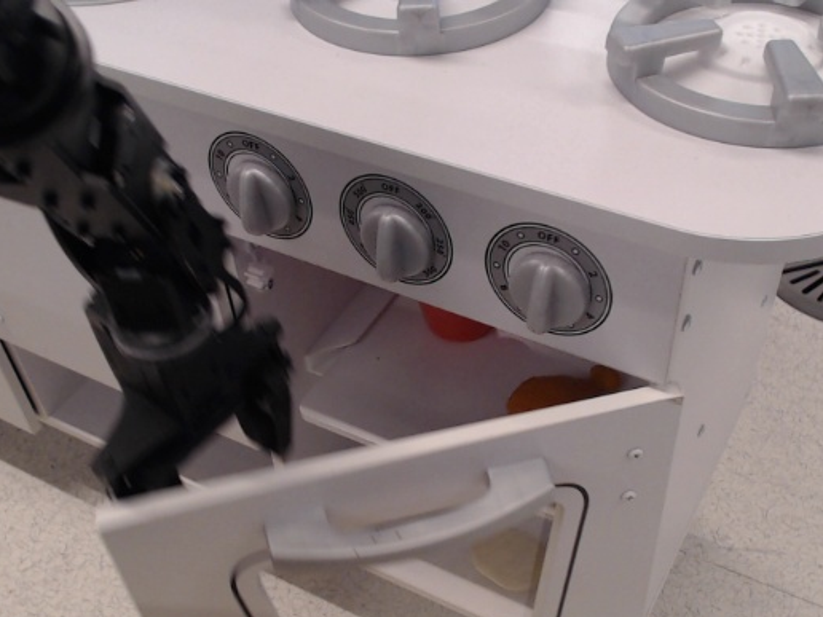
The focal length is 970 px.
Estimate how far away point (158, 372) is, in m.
0.38
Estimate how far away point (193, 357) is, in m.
0.39
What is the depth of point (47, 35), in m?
0.25
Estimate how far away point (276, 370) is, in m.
0.44
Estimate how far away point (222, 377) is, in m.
0.41
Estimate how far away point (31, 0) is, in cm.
24.2
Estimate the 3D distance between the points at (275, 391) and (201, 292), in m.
0.08
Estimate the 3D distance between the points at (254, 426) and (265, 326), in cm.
5.8
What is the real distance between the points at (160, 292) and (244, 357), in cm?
7.6
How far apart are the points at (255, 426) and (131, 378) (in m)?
0.08
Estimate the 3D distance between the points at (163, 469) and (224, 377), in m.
0.05
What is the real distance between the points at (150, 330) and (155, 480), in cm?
6.8
